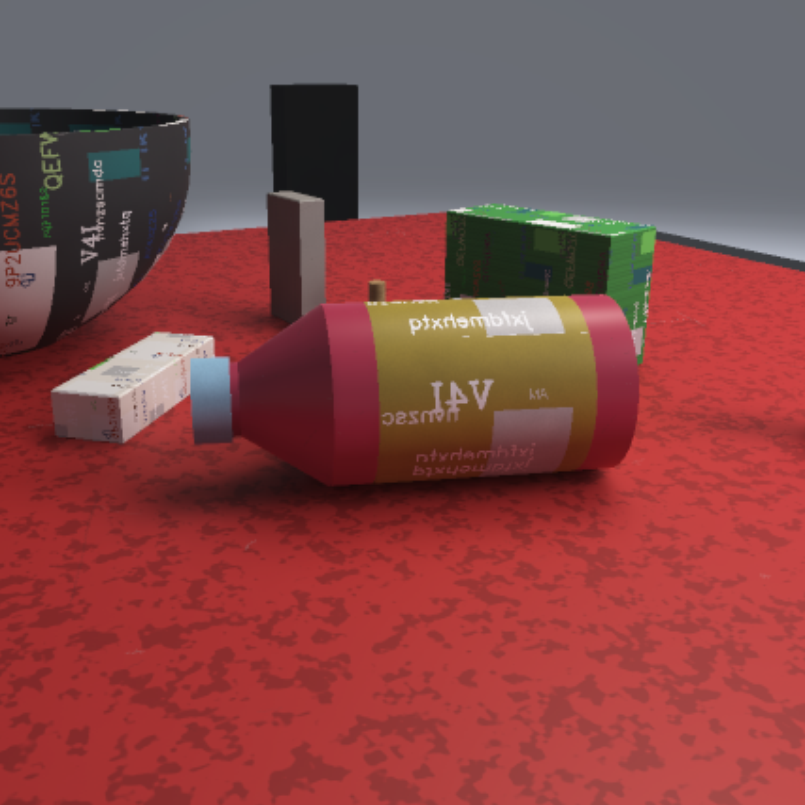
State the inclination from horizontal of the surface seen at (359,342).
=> 39°
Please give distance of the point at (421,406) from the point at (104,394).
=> 137 millimeters
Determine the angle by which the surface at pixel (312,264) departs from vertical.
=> 0°
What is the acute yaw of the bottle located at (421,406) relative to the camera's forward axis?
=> 79°
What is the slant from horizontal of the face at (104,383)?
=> 0°
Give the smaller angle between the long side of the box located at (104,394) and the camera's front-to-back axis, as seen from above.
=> 13°
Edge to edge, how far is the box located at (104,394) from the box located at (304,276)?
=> 91 millimeters
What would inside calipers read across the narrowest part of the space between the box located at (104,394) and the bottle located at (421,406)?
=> 43 millimeters
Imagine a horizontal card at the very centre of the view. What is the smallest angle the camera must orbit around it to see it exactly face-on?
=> 70°
